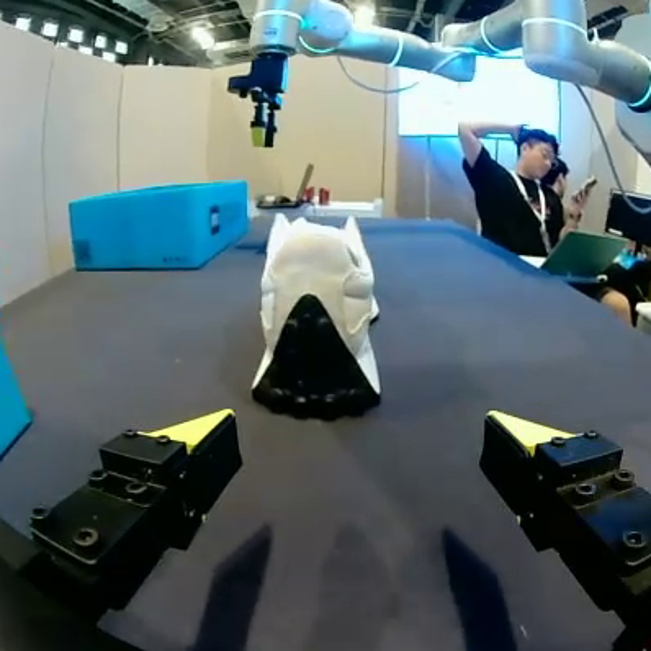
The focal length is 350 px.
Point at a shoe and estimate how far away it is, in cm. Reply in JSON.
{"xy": [314, 311], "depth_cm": 20.2}
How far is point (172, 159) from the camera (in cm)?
236.5
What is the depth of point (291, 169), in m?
2.52
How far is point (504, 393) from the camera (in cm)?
25.3
